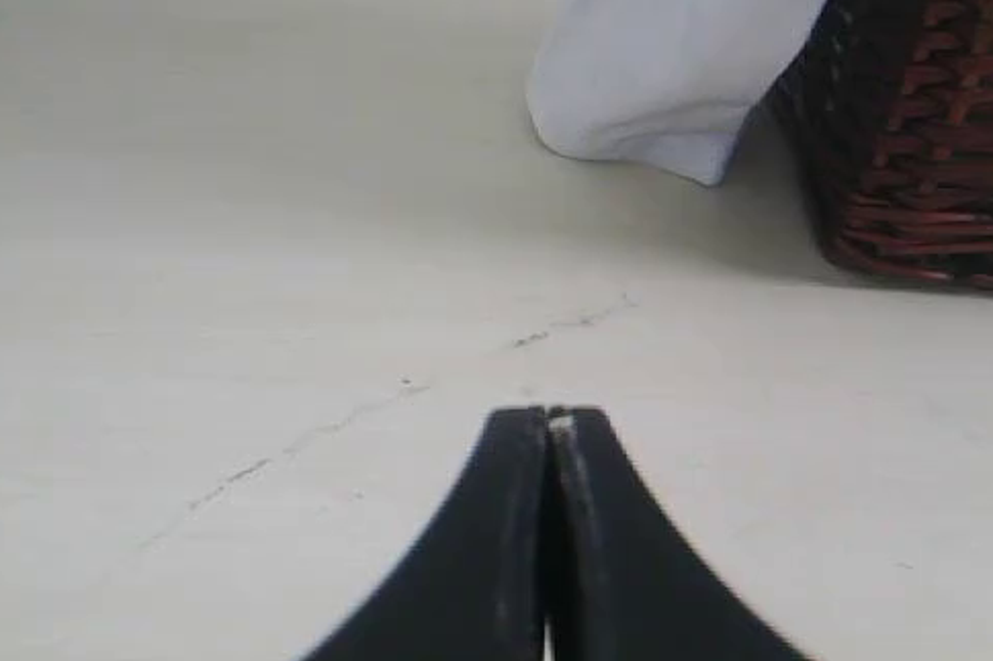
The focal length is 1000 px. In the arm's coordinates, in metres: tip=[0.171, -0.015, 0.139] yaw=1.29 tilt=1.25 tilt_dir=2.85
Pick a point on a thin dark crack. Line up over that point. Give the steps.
Thin dark crack: pixel (347, 422)
Going straight down, the gripper lands: below the image
Gap right in the image ~ -0.060 m
Gap up in the image ~ 0.153 m
Image right, in the arm's axes = (cos(yaw), sin(yaw)) = (cos(1.29), sin(1.29)) = (0.277, 0.961)
Image up, in the arm's axes = (-sin(yaw), cos(yaw)) = (-0.961, 0.277)
Move = gap right * image right + gap up * image up = -0.060 * (0.277, 0.961) + 0.153 * (-0.961, 0.277) = (-0.164, -0.015) m
New position = tip + move = (0.171, -0.015) + (-0.164, -0.015) = (0.007, -0.030) m
Length of the move = sqrt((-0.164)**2 + (-0.015)**2) = 0.165 m
Lined up already (within 0.02 m)? 0.165 >= 0.02, so no
